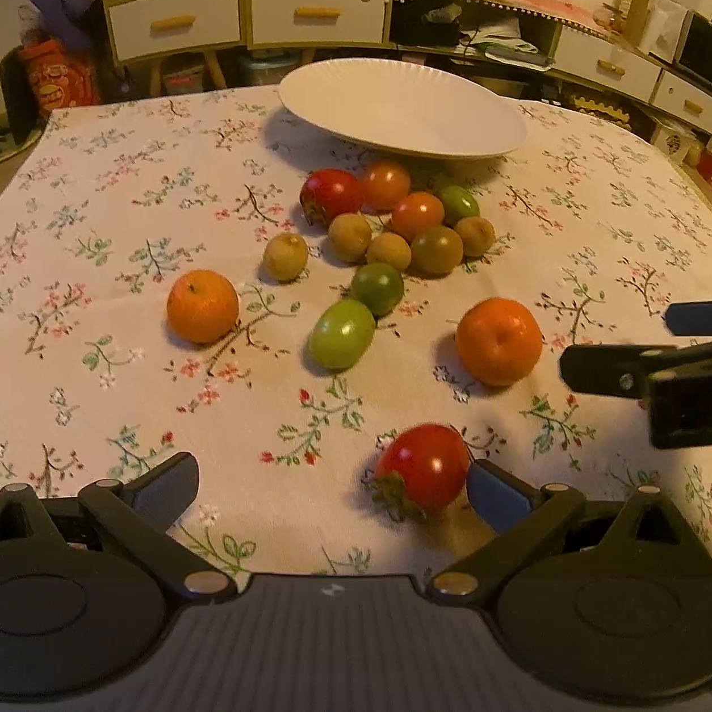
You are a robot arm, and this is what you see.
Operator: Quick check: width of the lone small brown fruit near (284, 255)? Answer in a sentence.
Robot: The real width of the lone small brown fruit near (284, 255) is roughly 2.4 centimeters.
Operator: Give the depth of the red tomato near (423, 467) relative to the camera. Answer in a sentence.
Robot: In this image, the depth of the red tomato near (423, 467) is roughly 14.4 centimeters.
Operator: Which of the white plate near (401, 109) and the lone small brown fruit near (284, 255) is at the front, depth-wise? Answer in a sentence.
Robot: Of the white plate near (401, 109) and the lone small brown fruit near (284, 255), the lower depth value goes to the lone small brown fruit.
